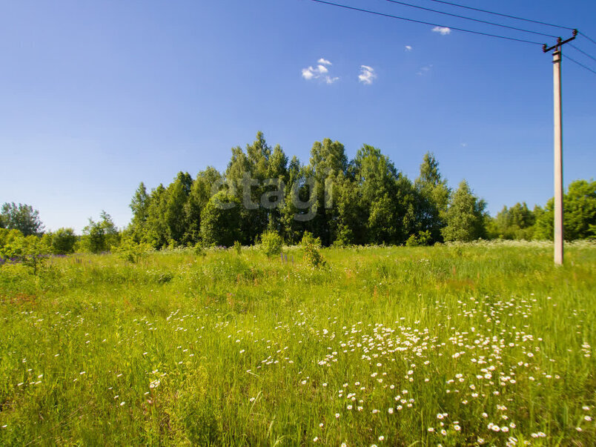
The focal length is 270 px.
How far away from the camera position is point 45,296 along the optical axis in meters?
6.21

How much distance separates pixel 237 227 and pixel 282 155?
1074cm

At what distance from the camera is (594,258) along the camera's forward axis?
842 cm

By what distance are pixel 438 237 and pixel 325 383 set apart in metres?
34.8

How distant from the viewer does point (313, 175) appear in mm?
33269

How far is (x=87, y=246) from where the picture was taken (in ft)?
70.1

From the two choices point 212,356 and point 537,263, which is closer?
point 212,356

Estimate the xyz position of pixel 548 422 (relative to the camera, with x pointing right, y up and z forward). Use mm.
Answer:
(1777, -1436, 2124)

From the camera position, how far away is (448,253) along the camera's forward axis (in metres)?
12.7

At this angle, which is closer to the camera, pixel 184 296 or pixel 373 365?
pixel 373 365

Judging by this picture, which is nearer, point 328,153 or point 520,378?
point 520,378

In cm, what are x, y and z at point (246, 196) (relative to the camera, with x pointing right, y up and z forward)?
(-664, 342, 3274)

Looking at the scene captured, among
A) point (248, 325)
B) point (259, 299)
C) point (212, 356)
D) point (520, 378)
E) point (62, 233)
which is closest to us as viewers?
point (520, 378)

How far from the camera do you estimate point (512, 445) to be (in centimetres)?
183

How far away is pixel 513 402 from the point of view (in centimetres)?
232

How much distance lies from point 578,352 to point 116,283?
10.3 m

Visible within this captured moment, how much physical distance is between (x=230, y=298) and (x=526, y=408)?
5113 mm

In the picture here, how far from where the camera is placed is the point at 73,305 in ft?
17.6

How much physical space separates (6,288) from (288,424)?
9205 millimetres

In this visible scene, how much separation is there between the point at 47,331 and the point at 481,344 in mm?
5848

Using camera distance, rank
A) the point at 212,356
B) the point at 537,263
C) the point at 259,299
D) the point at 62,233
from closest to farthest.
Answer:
the point at 212,356, the point at 259,299, the point at 537,263, the point at 62,233

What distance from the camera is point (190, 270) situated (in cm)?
893

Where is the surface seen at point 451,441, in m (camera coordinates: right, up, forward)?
(0.97, -1.40, 1.83)
